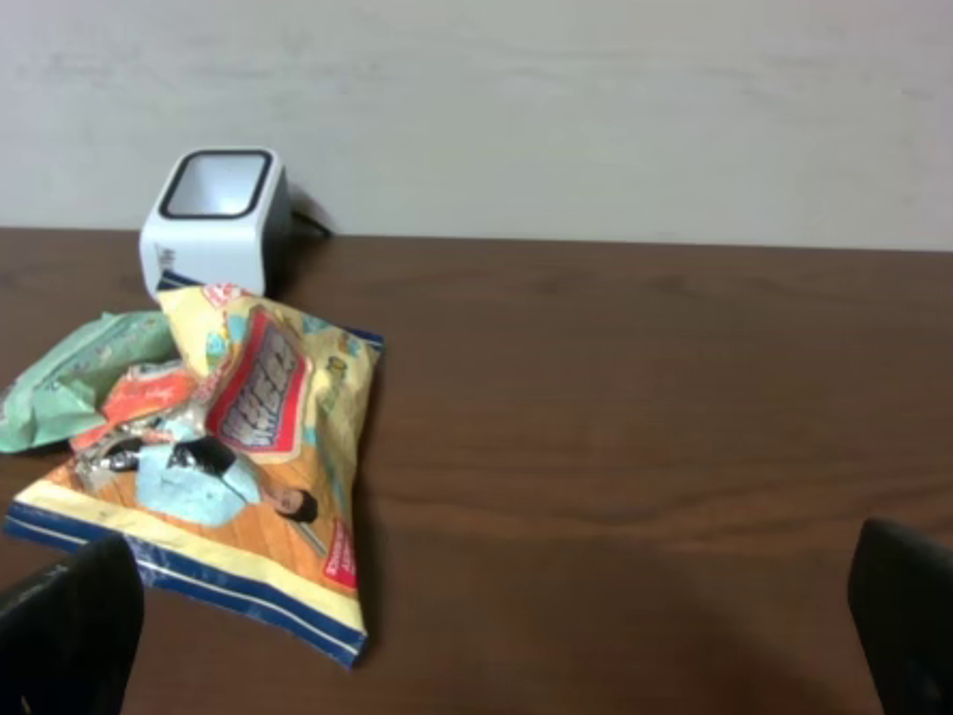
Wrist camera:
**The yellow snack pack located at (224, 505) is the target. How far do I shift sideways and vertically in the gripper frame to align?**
It's 9.4 centimetres to the left and 8.7 centimetres down.

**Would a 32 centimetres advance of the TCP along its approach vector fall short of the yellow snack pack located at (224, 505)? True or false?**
False

